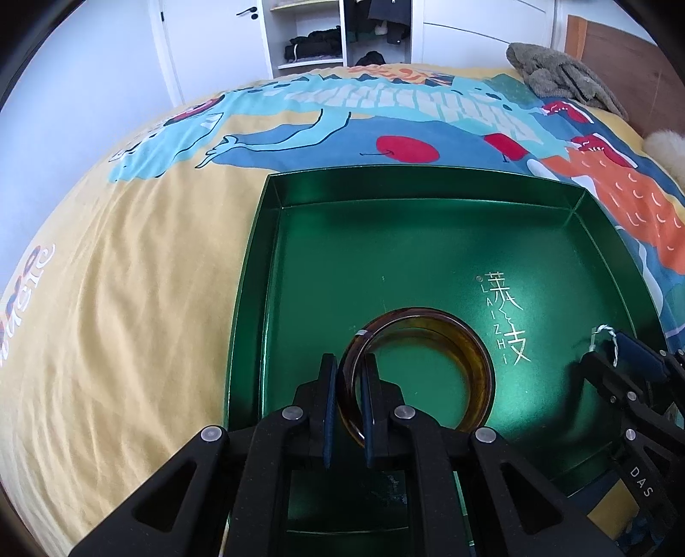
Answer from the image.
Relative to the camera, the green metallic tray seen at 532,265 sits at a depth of 6.2 inches.
